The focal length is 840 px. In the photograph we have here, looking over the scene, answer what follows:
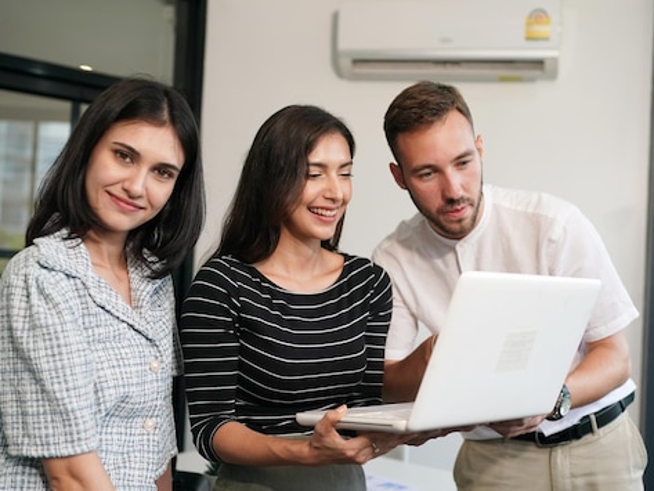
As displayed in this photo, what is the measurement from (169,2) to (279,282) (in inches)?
115

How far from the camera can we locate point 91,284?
1.25m

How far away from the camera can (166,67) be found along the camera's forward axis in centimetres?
401

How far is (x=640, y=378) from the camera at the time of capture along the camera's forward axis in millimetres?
3460

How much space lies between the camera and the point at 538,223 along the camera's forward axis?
1.81 metres

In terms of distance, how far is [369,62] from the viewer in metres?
3.74

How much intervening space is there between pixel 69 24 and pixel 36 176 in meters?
0.68

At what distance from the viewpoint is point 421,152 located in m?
1.72

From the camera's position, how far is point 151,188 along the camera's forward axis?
4.36 ft

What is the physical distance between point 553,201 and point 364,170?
2.00 metres

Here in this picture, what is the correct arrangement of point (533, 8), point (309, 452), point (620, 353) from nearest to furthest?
1. point (309, 452)
2. point (620, 353)
3. point (533, 8)

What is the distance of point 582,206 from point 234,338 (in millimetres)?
2548

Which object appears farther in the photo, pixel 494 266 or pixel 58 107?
pixel 58 107

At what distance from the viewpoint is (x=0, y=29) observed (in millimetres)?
3441

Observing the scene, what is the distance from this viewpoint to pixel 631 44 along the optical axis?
138 inches

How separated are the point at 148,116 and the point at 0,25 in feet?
8.03

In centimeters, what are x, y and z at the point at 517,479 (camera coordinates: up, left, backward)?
(-52, -42, -186)

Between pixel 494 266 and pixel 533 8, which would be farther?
pixel 533 8

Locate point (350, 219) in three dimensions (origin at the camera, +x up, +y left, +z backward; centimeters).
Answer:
(12, -11, -382)

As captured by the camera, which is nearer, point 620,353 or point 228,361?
point 228,361

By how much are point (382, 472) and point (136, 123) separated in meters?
1.44

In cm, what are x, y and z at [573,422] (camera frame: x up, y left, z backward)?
(-39, -54, -184)

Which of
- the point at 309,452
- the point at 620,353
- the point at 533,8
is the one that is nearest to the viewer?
the point at 309,452
